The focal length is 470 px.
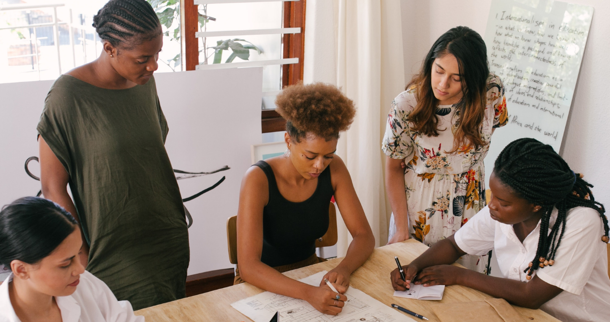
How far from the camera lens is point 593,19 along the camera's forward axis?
7.11ft

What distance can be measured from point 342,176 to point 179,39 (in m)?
1.42

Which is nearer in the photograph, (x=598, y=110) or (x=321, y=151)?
(x=321, y=151)

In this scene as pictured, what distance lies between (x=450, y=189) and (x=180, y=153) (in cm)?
139

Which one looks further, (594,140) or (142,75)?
(594,140)

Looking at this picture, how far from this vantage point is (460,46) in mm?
1777

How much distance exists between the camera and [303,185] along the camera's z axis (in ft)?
5.92

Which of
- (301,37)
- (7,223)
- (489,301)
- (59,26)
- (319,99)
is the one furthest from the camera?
(301,37)

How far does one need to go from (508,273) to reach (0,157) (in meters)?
2.11

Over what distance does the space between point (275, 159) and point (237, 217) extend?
28 cm

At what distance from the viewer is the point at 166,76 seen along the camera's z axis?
2398 millimetres

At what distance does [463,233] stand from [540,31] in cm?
131

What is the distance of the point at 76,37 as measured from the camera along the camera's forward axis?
8.16ft

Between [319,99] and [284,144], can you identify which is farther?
[284,144]

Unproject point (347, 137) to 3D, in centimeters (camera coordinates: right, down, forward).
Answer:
(26, -15, 293)

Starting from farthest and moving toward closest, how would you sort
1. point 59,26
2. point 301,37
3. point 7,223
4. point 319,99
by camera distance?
point 301,37
point 59,26
point 319,99
point 7,223

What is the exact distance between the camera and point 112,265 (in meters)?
1.57

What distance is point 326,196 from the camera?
1835mm

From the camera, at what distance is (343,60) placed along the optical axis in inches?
112

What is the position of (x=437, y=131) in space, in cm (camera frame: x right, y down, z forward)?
(55, -12, 193)

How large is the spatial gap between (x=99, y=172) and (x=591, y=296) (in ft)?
5.18

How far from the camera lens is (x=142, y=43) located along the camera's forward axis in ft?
4.69

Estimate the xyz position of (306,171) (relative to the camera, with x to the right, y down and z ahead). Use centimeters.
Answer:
(1, 4, 167)
